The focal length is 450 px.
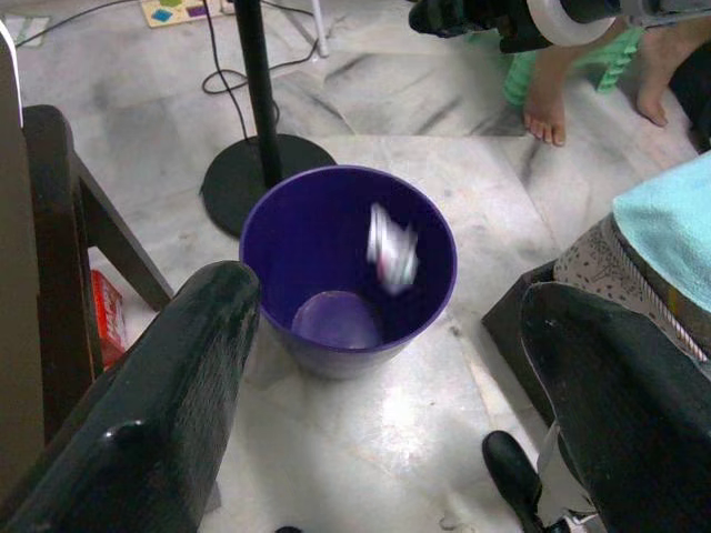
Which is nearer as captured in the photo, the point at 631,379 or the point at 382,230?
the point at 631,379

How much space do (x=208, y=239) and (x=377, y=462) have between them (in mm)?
527

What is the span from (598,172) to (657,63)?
34.2cm

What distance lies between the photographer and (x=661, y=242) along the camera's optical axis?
0.517m

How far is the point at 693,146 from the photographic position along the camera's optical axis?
118.0 cm

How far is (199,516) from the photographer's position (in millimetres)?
74

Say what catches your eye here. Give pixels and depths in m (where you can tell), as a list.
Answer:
- white scrap (391, 251): 0.730 m
- bin (347, 268)

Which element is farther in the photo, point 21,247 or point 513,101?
point 513,101

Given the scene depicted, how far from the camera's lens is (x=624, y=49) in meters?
1.125

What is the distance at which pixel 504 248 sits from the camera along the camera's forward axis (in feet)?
3.151

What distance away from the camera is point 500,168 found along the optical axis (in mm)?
1065

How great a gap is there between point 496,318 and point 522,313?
75.8 cm

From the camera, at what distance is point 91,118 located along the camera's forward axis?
3.309ft

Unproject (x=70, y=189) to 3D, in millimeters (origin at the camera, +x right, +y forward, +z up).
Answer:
(-272, 423, 74)

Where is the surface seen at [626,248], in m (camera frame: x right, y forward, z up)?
(0.329, 0.549, 0.024)

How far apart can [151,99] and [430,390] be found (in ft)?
2.976

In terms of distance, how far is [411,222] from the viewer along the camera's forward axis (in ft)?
2.165

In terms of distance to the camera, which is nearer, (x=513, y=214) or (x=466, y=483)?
(x=466, y=483)
